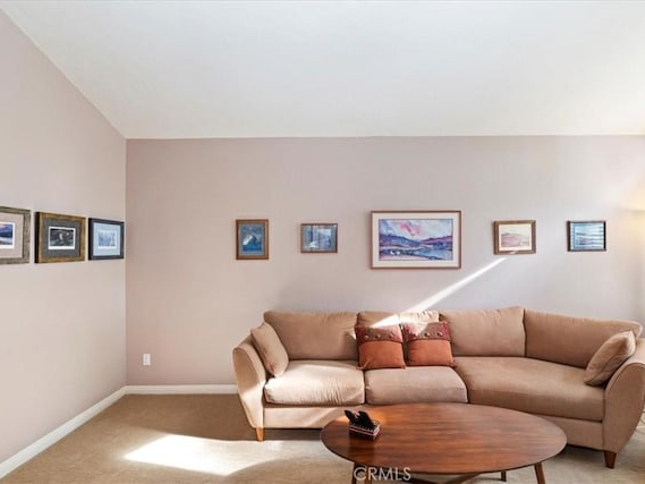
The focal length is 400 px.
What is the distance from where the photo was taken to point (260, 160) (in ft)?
13.8

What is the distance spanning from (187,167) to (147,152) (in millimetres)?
437

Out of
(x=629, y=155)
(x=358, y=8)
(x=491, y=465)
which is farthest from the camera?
(x=629, y=155)

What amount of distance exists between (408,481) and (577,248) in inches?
117

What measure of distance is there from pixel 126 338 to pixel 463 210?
12.1ft

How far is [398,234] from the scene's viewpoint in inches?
161

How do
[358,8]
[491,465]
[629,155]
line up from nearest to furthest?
1. [491,465]
2. [358,8]
3. [629,155]

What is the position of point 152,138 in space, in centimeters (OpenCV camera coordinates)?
(-174, -106, 422)

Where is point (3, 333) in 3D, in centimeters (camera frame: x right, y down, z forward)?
(-209, 60, 274)

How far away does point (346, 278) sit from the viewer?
4134 millimetres

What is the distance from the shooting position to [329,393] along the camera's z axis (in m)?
3.05

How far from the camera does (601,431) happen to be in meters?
2.65

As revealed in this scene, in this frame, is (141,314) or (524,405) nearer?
(524,405)

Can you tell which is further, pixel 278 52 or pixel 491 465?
pixel 278 52

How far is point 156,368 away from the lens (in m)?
4.22

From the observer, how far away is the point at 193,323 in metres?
4.20

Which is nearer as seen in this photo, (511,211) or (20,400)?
(20,400)

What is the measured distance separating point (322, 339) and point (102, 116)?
2.93m

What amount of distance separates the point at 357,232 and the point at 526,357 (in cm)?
195

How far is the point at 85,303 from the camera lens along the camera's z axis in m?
3.61

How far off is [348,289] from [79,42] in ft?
9.95

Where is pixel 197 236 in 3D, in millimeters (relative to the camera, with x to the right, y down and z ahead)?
(-1277, -58, 4201)

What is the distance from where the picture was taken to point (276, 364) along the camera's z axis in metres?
3.17
